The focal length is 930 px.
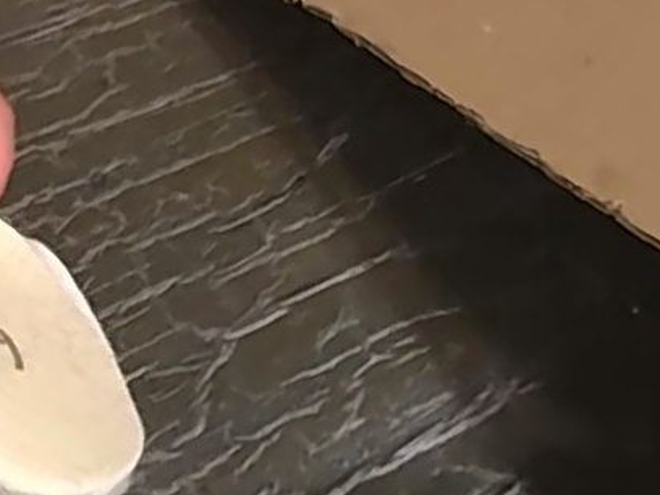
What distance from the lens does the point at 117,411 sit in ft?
0.99

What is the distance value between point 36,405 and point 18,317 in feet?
0.14

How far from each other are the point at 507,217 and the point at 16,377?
0.21 m

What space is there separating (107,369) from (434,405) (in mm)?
117

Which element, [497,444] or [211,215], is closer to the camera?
[497,444]

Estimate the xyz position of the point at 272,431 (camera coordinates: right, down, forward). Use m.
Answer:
(-0.020, 0.064, 0.331)

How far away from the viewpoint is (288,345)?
1.166ft

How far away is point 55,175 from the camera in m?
0.40

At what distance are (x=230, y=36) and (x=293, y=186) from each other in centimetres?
10.9

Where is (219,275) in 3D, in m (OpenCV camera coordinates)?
(-0.045, 0.011, 0.375)

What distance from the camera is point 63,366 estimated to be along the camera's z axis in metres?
0.31

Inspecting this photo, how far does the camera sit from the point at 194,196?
1.315ft

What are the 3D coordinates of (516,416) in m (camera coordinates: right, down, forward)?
(0.067, 0.060, 0.337)

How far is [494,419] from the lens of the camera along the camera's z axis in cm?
33.6

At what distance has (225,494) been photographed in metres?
0.32

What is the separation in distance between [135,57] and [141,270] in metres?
0.13

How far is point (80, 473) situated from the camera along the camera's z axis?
0.27 m

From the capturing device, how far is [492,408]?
13.37 inches

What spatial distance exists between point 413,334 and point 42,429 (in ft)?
0.47
